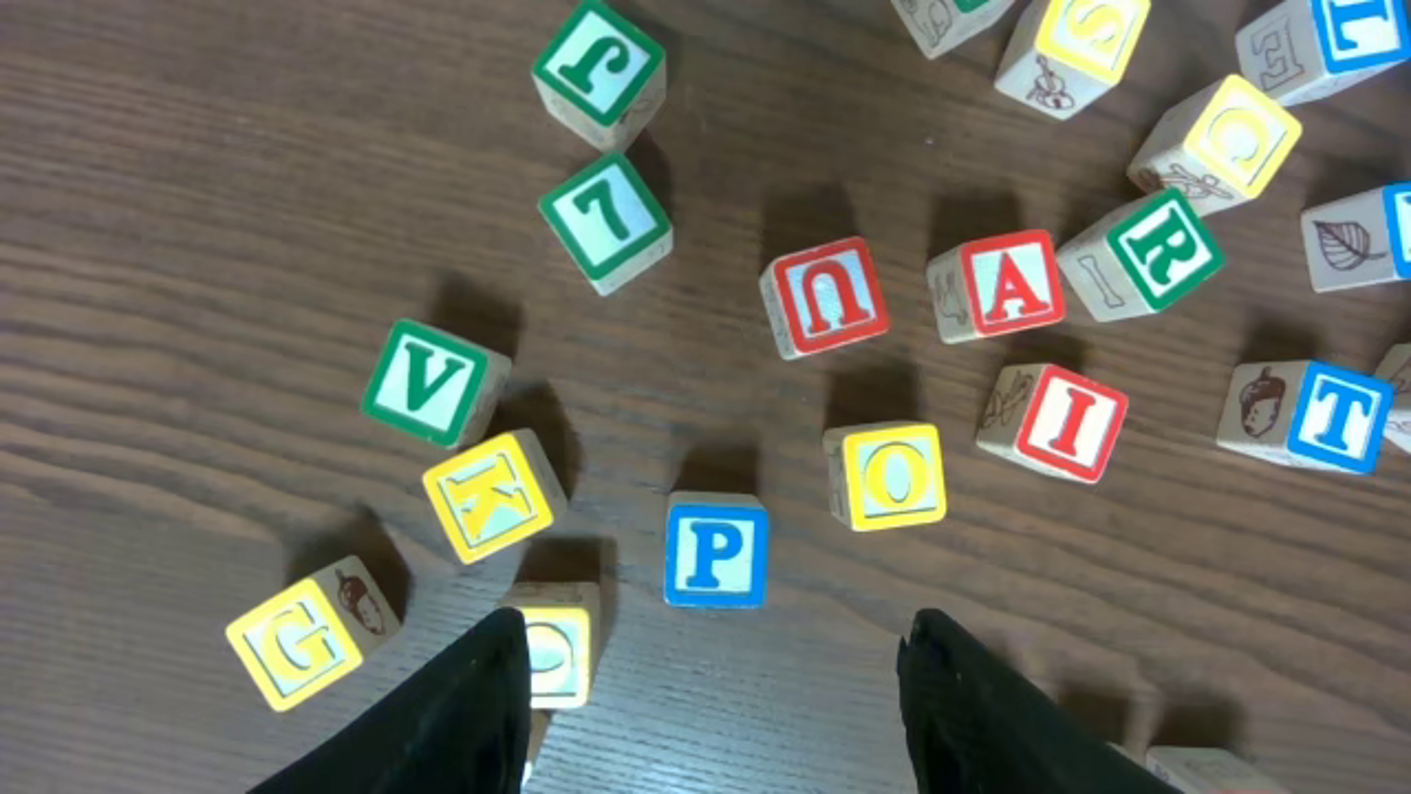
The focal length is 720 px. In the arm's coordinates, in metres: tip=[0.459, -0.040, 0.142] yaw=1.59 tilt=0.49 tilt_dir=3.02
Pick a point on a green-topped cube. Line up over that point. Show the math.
Green-topped cube: pixel (609, 221)
Going straight down, the gripper lands at: (676, 524)
Gap right in the image: about -0.020 m
Gap up in the image: about 0.089 m
Image right, in the arm's axes = (cos(yaw), sin(yaw)) = (cos(1.59), sin(1.59)) = (-0.019, 1.000)
Image up, in the arm's axes = (-sin(yaw), cos(yaw)) = (-1.000, -0.019)
Move = gap right * image right + gap up * image up = -0.020 * (-0.019, 1.000) + 0.089 * (-1.000, -0.019) = (-0.089, -0.022) m
Goal = tip + move = (0.459, -0.040) + (-0.089, -0.022) = (0.370, -0.062) m
Length of the move = sqrt((-0.089)^2 + (-0.022)^2) = 0.092 m
Lined up before the move (within 0.02 m)? 0.092 >= 0.02, so no
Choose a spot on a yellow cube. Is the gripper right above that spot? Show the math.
Yellow cube: pixel (492, 488)
Going straight down, the gripper lands at: (676, 524)
Gap right in the image: about -0.054 m
Gap up in the image: about 0.011 m
Image right, in the arm's axes = (cos(yaw), sin(yaw)) = (cos(1.59), sin(1.59)) = (-0.019, 1.000)
Image up, in the arm's axes = (-sin(yaw), cos(yaw)) = (-1.000, -0.019)
Move = gap right * image right + gap up * image up = -0.054 * (-0.019, 1.000) + 0.011 * (-1.000, -0.019) = (-0.010, -0.054) m
Goal = tip + move = (0.459, -0.040) + (-0.010, -0.054) = (0.449, -0.094) m
Length of the move = sqrt((-0.010)^2 + (-0.054)^2) = 0.055 m
Lined up (within 0.02 m)? 0.055 >= 0.02, so no
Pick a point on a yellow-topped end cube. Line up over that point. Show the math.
Yellow-topped end cube: pixel (1090, 31)
Going straight down, the gripper lands at: (676, 524)
Gap right in the image: about 0.126 m
Gap up in the image: about 0.153 m
Image right, in the arm's axes = (cos(yaw), sin(yaw)) = (cos(1.59), sin(1.59)) = (-0.019, 1.000)
Image up, in the arm's axes = (-sin(yaw), cos(yaw)) = (-1.000, -0.019)
Move = gap right * image right + gap up * image up = 0.126 * (-0.019, 1.000) + 0.153 * (-1.000, -0.019) = (-0.155, 0.123) m
Goal = tip + move = (0.459, -0.040) + (-0.155, 0.123) = (0.304, 0.083) m
Length of the move = sqrt((-0.155)^2 + 0.123^2) = 0.198 m
Lined up before the move (within 0.02 m)? 0.198 >= 0.02, so no
